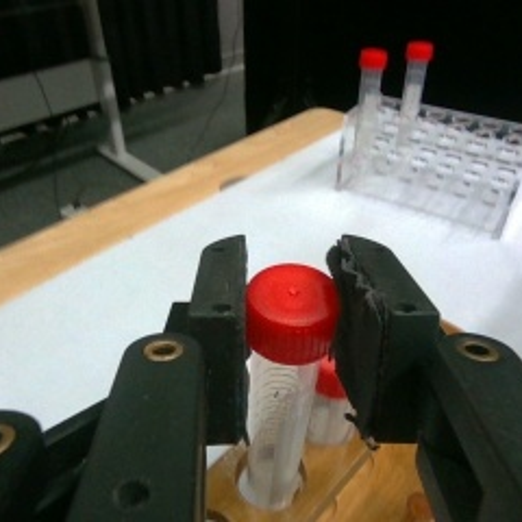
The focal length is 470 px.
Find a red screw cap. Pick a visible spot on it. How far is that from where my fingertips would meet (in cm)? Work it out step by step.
Where the fingertips would meet: at (288, 293), depth ~ 11.4 cm
Red screw cap: at (290, 309), depth ~ 8.5 cm
Forward = object depth - fingertip depth = 8.5 - 11.4 = -2.9 cm
Right of the fingertips ~ -0.2 cm
Down from the fingertips ~ 0.1 cm
Distance = sqrt(forward**2 + right**2 + down**2) = sqrt((-2.9)**2 + (-0.2)**2 + 0.1**2) = 2.9 cm
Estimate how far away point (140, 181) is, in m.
1.747
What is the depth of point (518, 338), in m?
0.311
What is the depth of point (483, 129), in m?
0.410
